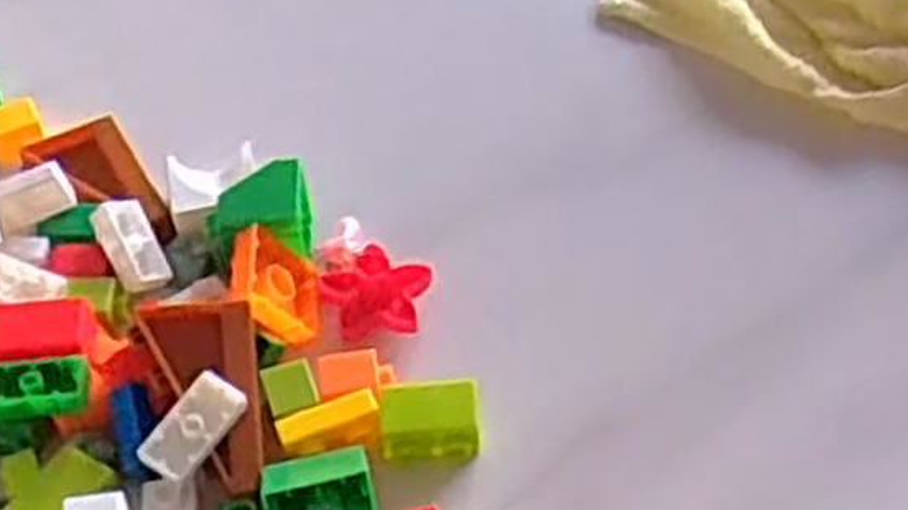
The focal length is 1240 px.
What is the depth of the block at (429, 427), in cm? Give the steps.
Edge pixels: (378, 421), (481, 421)
Actual size ≈ 3.3 cm
Size in pixels = 481 − 378 = 103 px
Distance = focal length × actual size / size in pixels = 1240 × 3.3 / 103 = 39.7 cm
